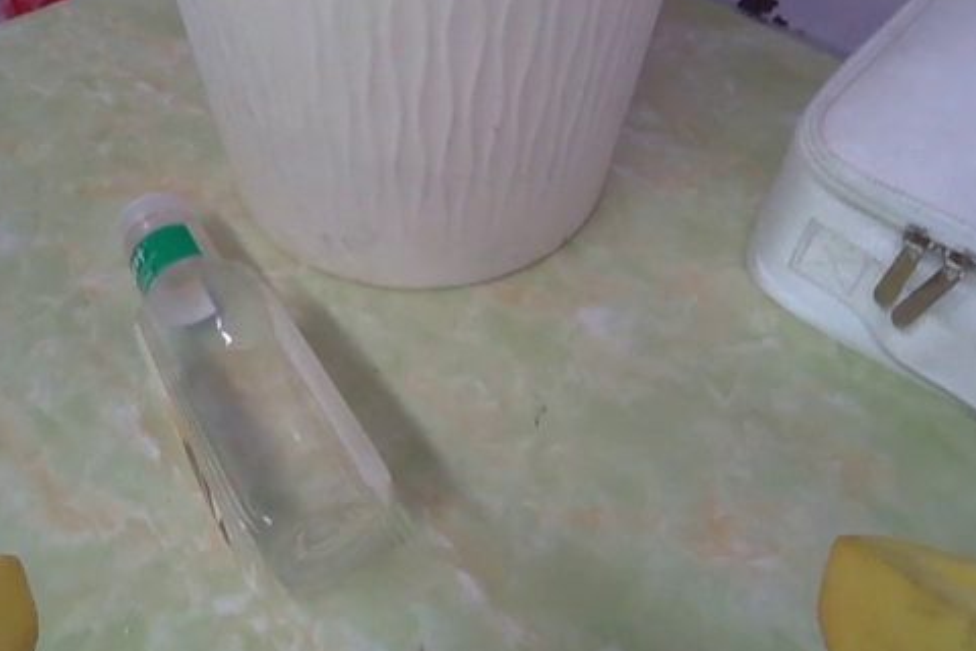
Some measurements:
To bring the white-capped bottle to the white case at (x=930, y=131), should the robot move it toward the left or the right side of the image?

right

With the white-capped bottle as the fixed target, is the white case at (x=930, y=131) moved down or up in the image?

down

